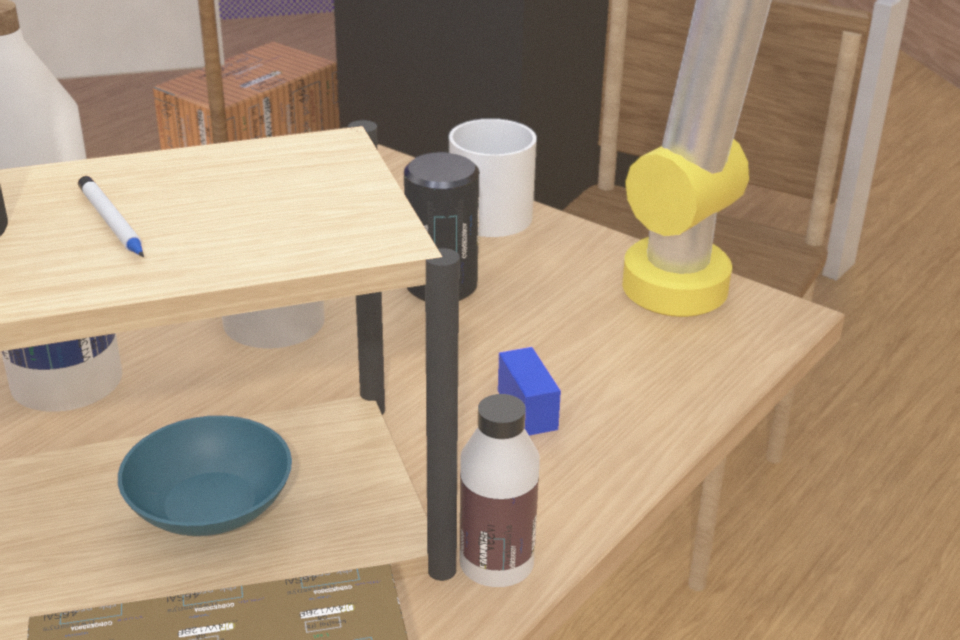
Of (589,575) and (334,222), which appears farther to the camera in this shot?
(589,575)

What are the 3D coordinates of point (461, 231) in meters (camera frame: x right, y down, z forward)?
(-0.016, -0.077, 1.086)

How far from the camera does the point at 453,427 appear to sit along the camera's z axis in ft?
2.521

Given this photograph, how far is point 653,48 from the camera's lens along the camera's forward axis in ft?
6.741

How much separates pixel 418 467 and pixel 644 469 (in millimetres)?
169

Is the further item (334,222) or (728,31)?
(728,31)

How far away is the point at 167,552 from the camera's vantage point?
829 mm

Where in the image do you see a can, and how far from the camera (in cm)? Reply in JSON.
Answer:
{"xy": [447, 210], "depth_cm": 107.0}

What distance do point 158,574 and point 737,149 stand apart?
1.962ft

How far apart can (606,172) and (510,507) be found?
57.85 inches

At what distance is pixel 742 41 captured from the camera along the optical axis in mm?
980

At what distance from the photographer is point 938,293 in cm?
282.8

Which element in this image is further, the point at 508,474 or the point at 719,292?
the point at 719,292

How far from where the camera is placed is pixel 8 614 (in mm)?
781

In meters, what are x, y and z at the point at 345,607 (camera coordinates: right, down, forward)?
(-0.077, 0.164, 0.715)

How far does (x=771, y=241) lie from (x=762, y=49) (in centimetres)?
31.7

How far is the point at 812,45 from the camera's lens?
75.46 inches

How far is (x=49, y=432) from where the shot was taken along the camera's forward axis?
961 millimetres

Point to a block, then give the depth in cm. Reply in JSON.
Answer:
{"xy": [530, 388], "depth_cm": 95.2}
